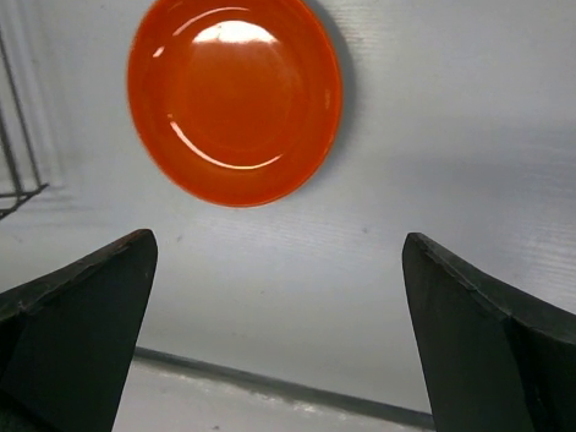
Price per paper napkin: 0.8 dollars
what is distance of the spot at (280,359) to the camera Answer: About 38.2 cm.
Guess how far the orange plate at (234,87) is from the lens. Answer: About 31.9 cm.
How far away from the viewer does the spot at (473,420) sit? Answer: About 9.3 cm.
closer to camera: the spot at (379,180) or the spot at (427,275)? Answer: The spot at (427,275).
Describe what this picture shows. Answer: Two dark gripper fingers reach over a pale surface with a glossy orange dish on it, and part of a dark wire rack shows at the left edge.
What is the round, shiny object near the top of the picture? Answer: It is a plate or shallow bowl.
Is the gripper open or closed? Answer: It is open.
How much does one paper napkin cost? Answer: One paper napkin costs 0.8 dollars.
